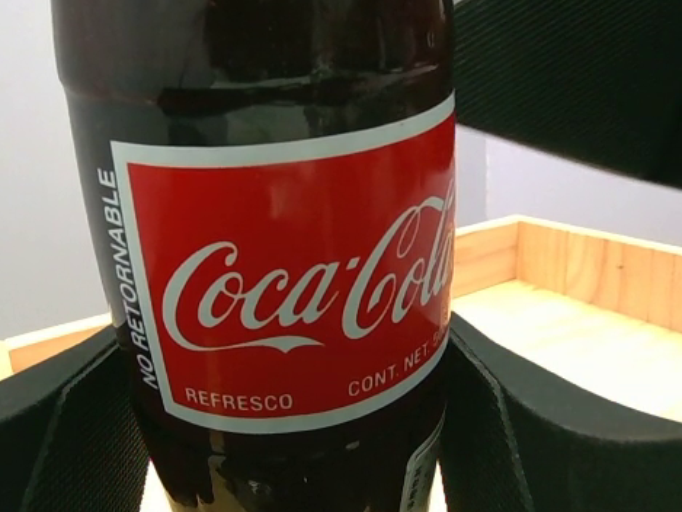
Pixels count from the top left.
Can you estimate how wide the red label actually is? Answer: 1.9 in
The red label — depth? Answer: 2.9 in
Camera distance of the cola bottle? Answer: 2.5 in
